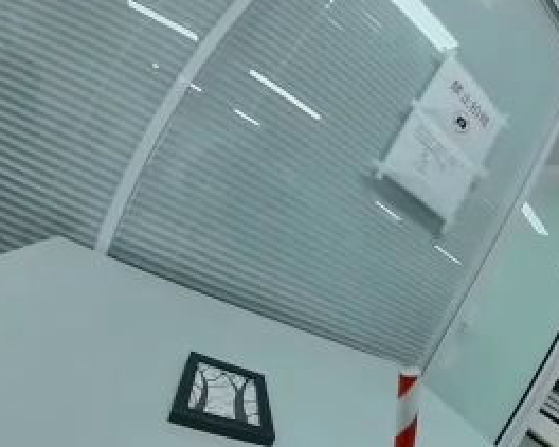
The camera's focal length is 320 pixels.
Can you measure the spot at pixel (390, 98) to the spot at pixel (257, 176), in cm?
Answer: 45 cm
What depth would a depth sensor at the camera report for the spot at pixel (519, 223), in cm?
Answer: 116 cm
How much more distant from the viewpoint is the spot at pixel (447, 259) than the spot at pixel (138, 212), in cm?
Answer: 20 cm
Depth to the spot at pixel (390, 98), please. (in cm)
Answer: 93 cm
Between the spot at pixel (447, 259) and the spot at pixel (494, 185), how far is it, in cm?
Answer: 34 cm
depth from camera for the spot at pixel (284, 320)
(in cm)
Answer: 92 cm
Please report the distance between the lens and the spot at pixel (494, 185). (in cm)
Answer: 103 cm
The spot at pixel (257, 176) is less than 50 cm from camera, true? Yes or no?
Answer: no
